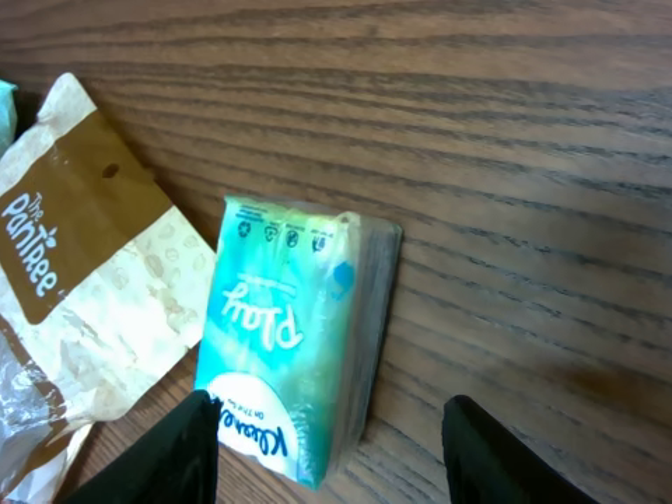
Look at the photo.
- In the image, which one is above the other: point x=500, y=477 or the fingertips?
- The fingertips appear above point x=500, y=477 in the image.
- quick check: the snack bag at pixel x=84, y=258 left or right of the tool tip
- With respect to the fingers, the snack bag at pixel x=84, y=258 is located on the left.
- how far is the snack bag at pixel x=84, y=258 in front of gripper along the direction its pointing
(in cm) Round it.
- For the fingertips to be even with the snack bag at pixel x=84, y=258, the arm must advance 8 centimetres.
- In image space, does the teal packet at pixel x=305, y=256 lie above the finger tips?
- Yes.
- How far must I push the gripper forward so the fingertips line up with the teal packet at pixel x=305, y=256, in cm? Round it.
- For the fingertips to be even with the teal packet at pixel x=305, y=256, the arm must advance 4 centimetres.
